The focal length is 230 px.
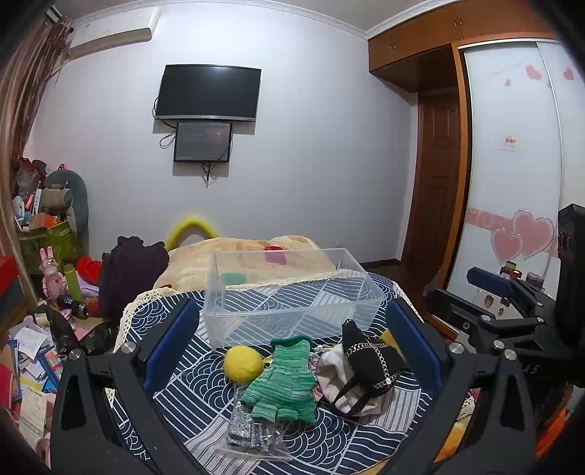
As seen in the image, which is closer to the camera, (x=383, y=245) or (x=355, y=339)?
(x=355, y=339)

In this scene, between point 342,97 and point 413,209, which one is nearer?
point 342,97

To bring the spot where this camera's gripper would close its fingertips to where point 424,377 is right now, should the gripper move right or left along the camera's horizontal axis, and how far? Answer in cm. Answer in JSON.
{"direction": "right", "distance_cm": 5.3}

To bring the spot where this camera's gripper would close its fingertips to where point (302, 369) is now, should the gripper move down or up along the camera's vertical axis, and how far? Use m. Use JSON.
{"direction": "down", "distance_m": 0.111}

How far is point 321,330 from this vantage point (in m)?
0.303

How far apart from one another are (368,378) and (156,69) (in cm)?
196.6

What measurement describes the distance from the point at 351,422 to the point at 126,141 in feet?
6.038

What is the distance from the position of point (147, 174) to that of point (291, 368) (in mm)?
1622

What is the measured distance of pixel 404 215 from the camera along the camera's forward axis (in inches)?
90.05

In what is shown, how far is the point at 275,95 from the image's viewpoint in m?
1.484

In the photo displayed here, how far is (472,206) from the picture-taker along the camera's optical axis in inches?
41.01

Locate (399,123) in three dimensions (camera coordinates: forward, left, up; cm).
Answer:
(196.1, -111.3, 119.0)

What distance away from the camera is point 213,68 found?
1.198m

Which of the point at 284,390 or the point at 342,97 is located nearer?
the point at 284,390

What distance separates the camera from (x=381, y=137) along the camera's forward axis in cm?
192.8

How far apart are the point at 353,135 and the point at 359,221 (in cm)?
82.3

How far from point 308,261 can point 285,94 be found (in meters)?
1.585

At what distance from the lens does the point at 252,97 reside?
1377 mm

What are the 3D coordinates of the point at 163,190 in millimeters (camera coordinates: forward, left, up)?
(1399, 933, 332)

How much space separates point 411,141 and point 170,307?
259.6 cm

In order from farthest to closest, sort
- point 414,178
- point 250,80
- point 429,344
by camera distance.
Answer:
point 414,178 → point 250,80 → point 429,344

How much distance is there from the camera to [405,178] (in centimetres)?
217.9

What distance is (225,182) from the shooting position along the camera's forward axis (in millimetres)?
1559

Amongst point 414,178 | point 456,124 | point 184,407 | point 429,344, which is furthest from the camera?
point 414,178

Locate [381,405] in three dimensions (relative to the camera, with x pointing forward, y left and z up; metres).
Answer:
(0.208, -0.111, -0.214)

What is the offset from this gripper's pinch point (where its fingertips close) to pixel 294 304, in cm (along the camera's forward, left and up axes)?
(25.1, -0.3, -8.4)

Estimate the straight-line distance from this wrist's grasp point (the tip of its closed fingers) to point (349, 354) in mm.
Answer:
134
